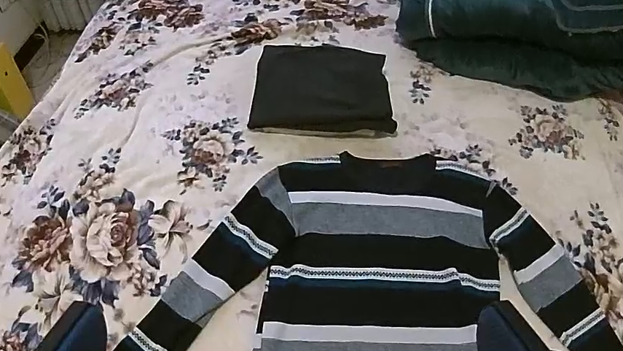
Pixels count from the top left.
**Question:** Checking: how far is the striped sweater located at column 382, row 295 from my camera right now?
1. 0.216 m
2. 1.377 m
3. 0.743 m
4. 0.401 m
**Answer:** 3

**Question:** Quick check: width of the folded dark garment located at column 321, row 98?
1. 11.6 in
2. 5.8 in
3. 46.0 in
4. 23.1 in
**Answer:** 1

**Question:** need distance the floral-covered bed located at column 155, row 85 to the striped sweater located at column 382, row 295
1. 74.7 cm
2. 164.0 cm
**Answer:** 1

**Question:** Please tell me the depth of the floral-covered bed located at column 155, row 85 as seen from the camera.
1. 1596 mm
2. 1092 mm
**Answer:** 2

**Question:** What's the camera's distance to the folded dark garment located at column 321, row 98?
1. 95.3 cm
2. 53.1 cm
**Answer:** 1

